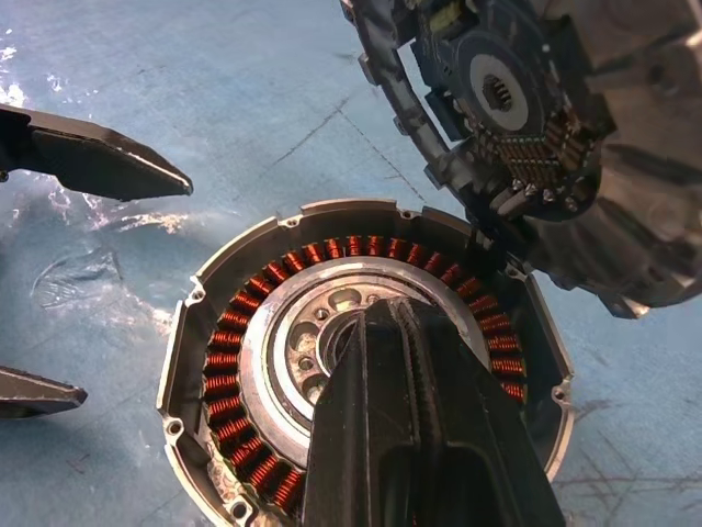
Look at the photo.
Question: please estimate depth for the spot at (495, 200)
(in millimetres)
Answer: ~103 mm.

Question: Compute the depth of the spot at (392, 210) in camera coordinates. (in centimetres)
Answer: ~12.5 cm.

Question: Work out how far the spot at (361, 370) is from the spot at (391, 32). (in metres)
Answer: ~0.071 m.

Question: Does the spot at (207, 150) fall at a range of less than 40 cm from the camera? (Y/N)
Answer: Y.

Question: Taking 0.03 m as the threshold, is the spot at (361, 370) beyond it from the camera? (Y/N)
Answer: Y.

